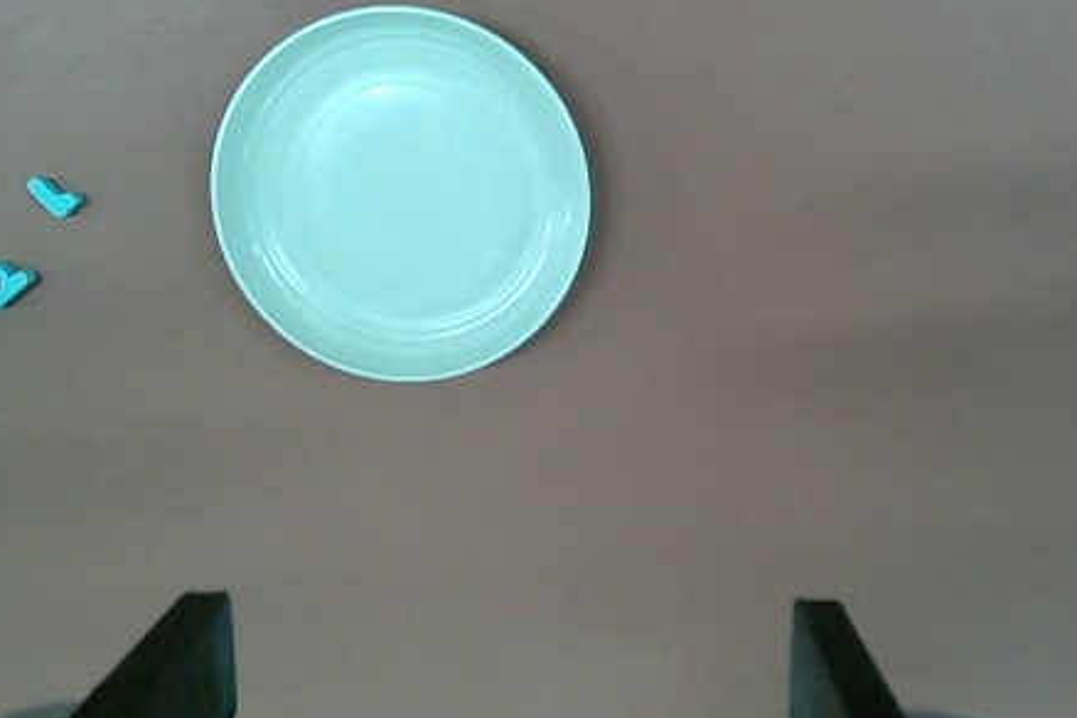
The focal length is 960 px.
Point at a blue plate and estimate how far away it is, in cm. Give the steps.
Location: (399, 170)
Endpoints: (212, 194), (588, 194)
Size in pixels = 588 - 212 = 376 px
Actual size ≈ 19.7 cm
Depth = focal length × actual size / size in pixels = 960 × 19.7 / 376 = 50.3 cm
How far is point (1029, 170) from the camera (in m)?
0.517
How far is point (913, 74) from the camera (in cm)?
50.6
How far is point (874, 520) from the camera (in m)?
0.568
